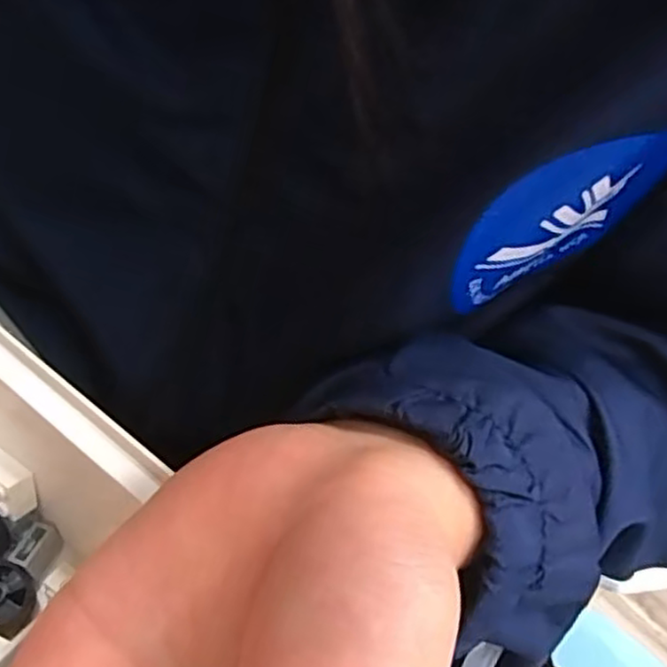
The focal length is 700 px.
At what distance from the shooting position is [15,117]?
246 mm

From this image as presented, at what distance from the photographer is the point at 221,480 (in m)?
0.140

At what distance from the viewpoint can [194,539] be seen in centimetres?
13.4

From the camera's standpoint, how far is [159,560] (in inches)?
5.25

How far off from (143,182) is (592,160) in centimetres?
14.7

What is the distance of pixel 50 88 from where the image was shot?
238mm

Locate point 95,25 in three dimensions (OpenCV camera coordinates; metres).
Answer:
(-0.076, -0.093, 0.222)

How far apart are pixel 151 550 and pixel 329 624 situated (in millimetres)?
46

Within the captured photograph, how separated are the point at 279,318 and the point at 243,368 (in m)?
0.024

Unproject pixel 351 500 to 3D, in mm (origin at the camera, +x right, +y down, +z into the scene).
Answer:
(2, 31, 126)

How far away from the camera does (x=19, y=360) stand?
0.182m

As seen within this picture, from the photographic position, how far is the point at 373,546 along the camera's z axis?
0.117 m

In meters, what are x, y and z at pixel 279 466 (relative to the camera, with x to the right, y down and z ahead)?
(-0.012, 0.028, 0.140)

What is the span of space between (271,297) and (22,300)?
0.367 feet

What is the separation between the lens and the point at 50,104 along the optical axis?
9.52 inches

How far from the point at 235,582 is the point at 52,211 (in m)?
0.193

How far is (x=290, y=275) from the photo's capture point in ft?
0.815
